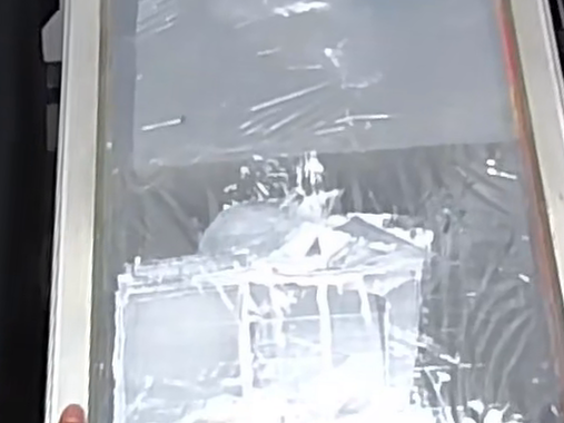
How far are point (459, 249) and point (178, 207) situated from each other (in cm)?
25.7

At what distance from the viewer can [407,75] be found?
778mm

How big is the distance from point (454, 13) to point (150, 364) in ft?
1.470

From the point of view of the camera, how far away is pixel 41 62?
2.843 ft

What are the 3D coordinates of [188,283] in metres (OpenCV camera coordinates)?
(-0.082, 0.064, 0.708)

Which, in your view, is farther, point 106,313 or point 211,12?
point 211,12

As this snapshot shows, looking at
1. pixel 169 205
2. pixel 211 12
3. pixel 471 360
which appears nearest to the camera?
pixel 471 360

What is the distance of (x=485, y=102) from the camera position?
0.760m

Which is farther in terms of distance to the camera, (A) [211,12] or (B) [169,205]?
(A) [211,12]

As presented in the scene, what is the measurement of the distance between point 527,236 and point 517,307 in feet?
0.219

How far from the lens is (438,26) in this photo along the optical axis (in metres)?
0.799

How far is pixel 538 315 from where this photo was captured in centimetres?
67.5

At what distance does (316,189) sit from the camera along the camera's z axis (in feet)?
2.413

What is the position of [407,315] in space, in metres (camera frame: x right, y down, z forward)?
(0.108, 0.090, 0.682)

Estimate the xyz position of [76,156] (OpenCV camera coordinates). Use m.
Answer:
(-0.185, -0.048, 0.740)

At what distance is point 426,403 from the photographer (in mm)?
655

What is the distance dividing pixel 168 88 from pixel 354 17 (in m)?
0.197

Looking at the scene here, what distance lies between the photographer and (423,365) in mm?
666

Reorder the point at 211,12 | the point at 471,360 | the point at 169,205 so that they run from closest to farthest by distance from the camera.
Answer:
the point at 471,360
the point at 169,205
the point at 211,12

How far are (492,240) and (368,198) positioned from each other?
0.380 feet

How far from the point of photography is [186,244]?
0.724m

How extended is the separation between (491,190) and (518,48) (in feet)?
0.458
